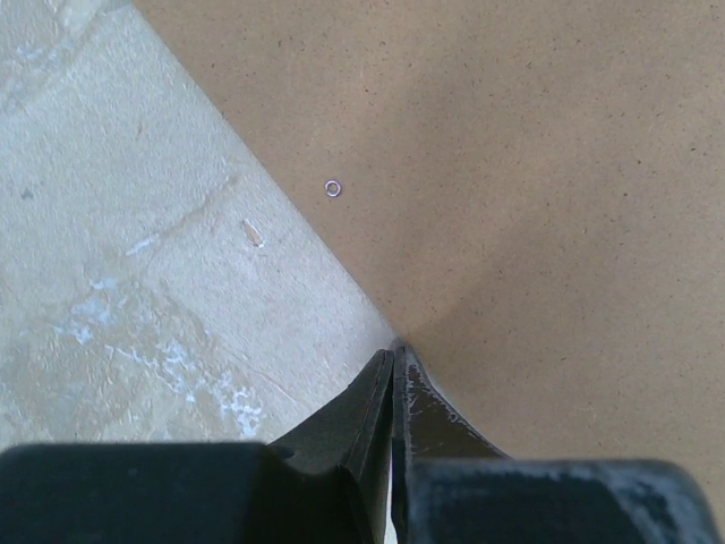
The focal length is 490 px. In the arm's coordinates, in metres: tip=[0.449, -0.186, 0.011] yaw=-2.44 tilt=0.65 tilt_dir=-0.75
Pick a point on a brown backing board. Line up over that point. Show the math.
Brown backing board: at (606, 223)
Spot straight below the gripper: (397, 356)
Error right in the image: about 0.060 m
Error up in the image: about 0.043 m
Image right, in the arm's axes = (cos(yaw), sin(yaw)) = (cos(-2.44), sin(-2.44)) = (-0.764, -0.645)
Image up, in the arm's axes = (-sin(yaw), cos(yaw)) = (0.645, -0.764)
Move = error right * image right + error up * image up = 0.060 * (-0.764, -0.645) + 0.043 * (0.645, -0.764) = (-0.018, -0.072) m
Goal = tip + move = (0.449, -0.186) + (-0.018, -0.072) = (0.431, -0.258) m
Length of the move = sqrt((-0.018)^2 + (-0.072)^2) = 0.074 m
Already lined up (within 0.02 m)? 0.074 >= 0.02, so no
